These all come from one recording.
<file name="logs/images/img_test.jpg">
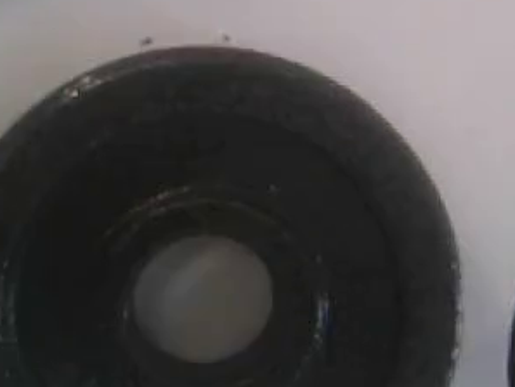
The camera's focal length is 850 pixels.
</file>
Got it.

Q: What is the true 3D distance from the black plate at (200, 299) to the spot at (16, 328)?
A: 1.2in
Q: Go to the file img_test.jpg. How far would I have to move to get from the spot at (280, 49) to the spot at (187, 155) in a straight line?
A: 1.1in
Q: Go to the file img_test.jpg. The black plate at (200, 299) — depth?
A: 5.7in
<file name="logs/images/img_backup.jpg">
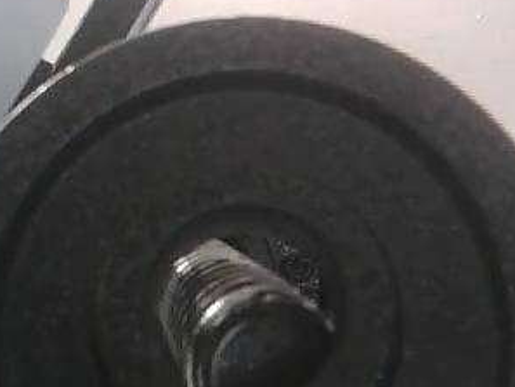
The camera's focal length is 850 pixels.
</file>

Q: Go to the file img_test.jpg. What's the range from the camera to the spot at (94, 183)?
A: 5.4in
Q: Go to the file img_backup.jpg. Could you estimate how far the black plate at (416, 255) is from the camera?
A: 4.0in
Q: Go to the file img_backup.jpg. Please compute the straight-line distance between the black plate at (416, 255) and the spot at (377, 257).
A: 0.2in
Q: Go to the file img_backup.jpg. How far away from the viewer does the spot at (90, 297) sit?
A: 3.9in
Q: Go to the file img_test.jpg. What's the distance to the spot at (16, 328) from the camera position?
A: 5.4in
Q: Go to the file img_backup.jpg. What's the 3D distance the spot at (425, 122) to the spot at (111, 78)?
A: 1.5in
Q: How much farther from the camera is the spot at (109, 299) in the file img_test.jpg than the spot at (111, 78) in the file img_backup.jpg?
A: 1.5in
